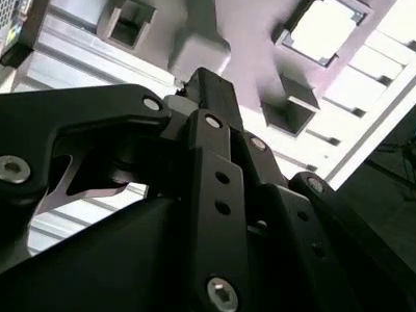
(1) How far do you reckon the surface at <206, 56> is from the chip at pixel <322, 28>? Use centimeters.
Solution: About 16.2 centimetres
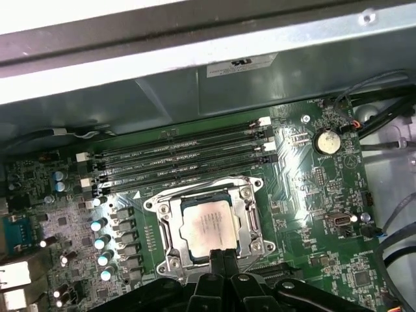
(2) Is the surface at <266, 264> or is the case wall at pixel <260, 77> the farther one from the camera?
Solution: The surface at <266, 264>
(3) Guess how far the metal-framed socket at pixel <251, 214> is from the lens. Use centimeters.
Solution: About 21.7 centimetres
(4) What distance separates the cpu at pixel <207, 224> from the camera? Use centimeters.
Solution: About 21.5 centimetres
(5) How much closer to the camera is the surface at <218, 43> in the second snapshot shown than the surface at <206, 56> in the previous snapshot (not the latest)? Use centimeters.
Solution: 15.2 centimetres
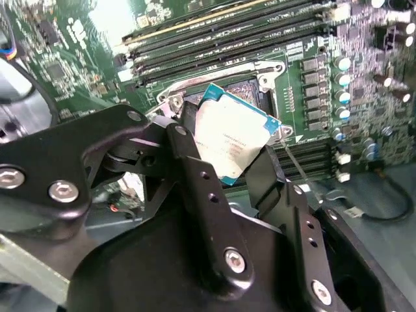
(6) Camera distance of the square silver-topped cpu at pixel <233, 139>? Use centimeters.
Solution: About 15.1 centimetres
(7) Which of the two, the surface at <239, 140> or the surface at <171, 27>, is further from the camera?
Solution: The surface at <171, 27>
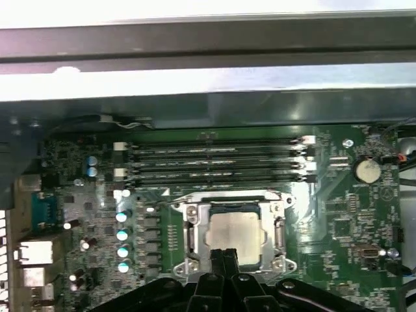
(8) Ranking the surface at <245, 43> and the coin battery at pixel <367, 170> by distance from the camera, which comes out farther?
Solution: The coin battery at pixel <367, 170>
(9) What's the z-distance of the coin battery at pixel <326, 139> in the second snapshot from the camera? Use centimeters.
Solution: About 22.1 centimetres
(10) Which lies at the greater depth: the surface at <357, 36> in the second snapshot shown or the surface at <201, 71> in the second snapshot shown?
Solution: The surface at <201, 71> in the second snapshot shown
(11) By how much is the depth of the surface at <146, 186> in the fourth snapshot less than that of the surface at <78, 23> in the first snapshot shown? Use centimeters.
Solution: 13.8 centimetres
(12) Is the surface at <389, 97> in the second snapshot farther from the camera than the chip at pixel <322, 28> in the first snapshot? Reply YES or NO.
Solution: NO
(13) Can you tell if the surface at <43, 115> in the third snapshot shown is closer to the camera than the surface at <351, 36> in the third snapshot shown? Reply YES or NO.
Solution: NO
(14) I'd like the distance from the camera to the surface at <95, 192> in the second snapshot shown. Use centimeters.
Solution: About 20.7 centimetres
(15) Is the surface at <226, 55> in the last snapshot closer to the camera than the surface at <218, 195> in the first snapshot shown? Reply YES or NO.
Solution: YES
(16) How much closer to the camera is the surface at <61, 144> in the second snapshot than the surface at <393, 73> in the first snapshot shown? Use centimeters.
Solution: 18.1 centimetres
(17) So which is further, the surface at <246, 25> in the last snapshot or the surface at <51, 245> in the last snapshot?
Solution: The surface at <51, 245> in the last snapshot
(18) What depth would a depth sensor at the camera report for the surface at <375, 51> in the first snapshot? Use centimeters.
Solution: About 38.0 centimetres
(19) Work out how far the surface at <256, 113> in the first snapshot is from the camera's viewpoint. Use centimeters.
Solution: About 41.6 centimetres
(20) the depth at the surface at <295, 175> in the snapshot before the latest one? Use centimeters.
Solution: About 24.6 centimetres
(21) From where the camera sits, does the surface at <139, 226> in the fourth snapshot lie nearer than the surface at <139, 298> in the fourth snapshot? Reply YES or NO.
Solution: NO
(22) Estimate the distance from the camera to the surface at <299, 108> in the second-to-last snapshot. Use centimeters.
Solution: About 21.2 centimetres
